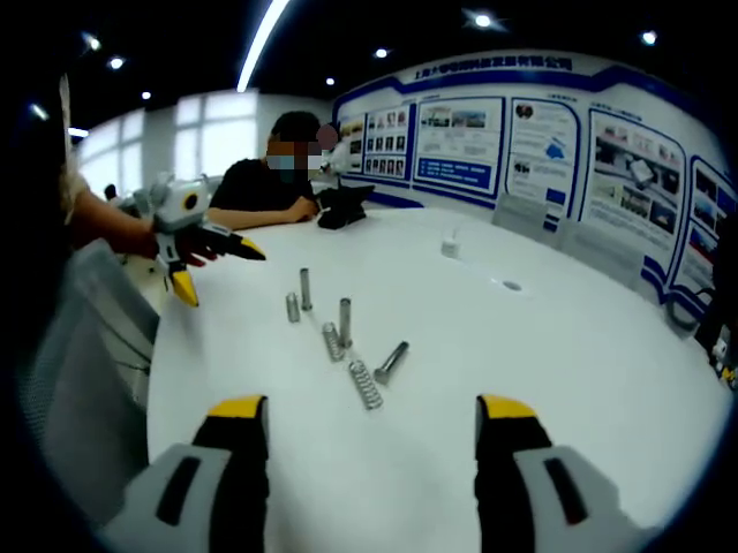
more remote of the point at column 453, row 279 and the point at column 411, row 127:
The point at column 411, row 127.
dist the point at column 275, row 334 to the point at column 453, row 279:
32.3 centimeters.
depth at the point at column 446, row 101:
203.9 centimeters.
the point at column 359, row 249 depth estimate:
54.3 centimeters.
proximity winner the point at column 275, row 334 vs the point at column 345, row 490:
The point at column 345, row 490.
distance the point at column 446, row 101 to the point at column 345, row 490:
301.1 centimeters.
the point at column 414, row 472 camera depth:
13.7 centimeters.
